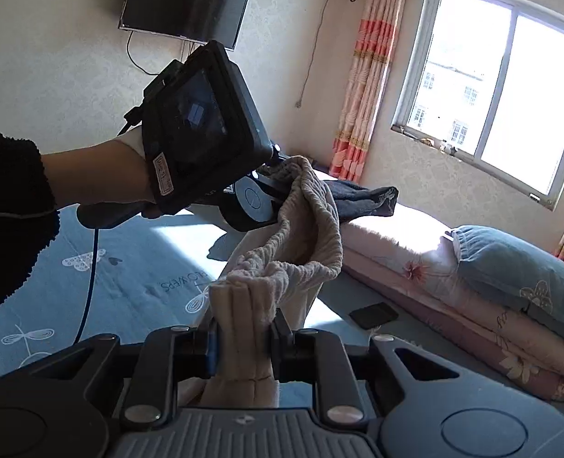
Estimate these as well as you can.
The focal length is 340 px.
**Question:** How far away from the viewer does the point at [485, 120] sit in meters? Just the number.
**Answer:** 2.13

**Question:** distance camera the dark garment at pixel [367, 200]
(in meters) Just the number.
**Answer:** 1.19

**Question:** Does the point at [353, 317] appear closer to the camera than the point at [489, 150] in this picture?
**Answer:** Yes.

